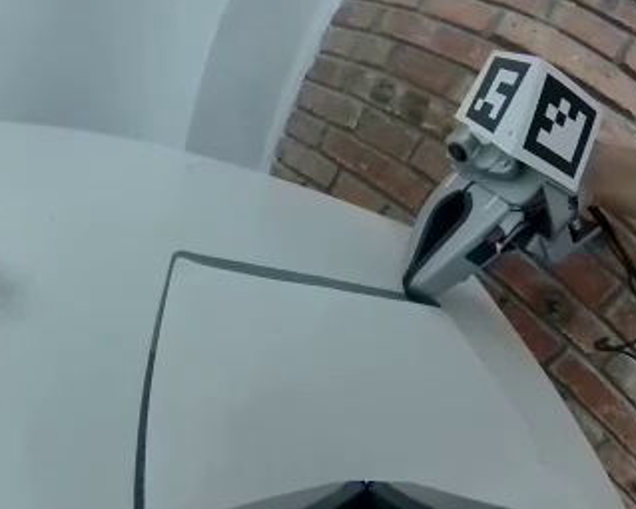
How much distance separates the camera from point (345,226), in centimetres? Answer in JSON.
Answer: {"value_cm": 33.2}
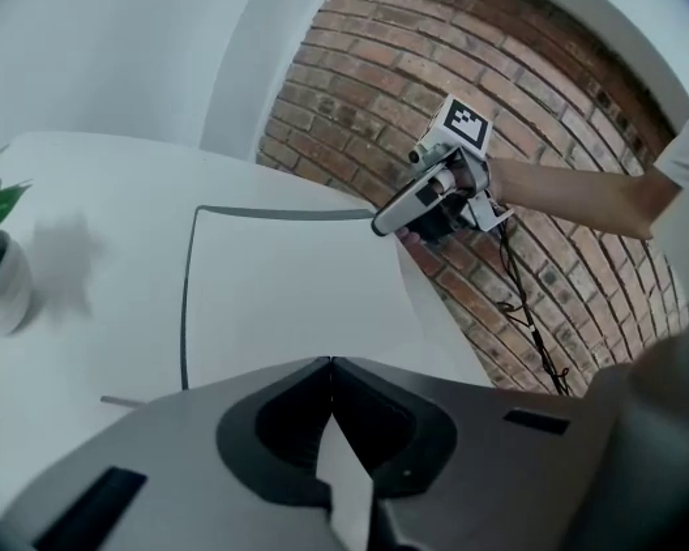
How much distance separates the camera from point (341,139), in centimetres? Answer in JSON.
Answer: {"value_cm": 43.0}
